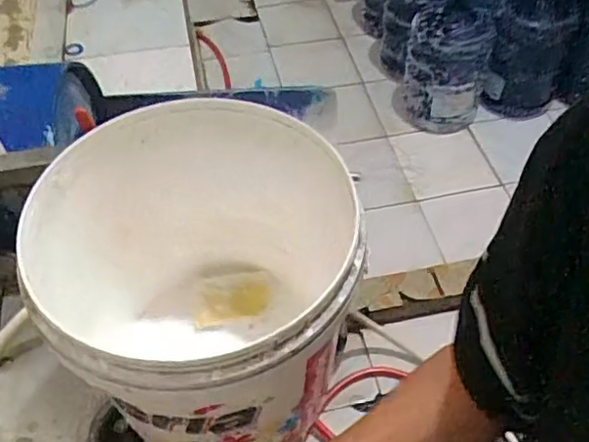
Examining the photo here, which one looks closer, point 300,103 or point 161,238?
point 161,238

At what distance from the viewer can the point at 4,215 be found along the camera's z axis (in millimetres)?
799

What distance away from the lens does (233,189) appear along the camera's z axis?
0.76m

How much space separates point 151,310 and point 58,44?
61.27 inches

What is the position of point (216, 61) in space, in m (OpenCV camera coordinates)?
(-0.319, -0.656, 2.536)

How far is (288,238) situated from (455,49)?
1.28 meters

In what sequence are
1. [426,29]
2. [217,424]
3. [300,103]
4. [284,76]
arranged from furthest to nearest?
1. [284,76]
2. [426,29]
3. [300,103]
4. [217,424]

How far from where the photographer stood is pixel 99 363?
1.573 ft

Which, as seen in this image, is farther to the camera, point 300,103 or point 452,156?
point 452,156

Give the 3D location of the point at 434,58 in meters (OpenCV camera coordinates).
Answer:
(0.430, -0.501, 1.878)

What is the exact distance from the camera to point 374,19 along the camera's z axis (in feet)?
7.51

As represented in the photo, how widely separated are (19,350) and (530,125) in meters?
1.78

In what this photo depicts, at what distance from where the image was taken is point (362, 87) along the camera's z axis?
225.8 centimetres

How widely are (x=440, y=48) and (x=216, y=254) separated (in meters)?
1.29

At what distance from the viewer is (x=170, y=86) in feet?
7.13

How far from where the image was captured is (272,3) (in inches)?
106.16

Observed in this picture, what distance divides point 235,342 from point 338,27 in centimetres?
184.9

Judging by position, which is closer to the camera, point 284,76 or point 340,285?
point 340,285

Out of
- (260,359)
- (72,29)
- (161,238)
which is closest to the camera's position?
(260,359)

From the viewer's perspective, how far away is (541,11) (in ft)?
6.12

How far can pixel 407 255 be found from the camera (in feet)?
6.16

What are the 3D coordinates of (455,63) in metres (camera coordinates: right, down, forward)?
(0.502, -0.488, 1.900)

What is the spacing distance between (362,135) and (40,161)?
4.775 ft
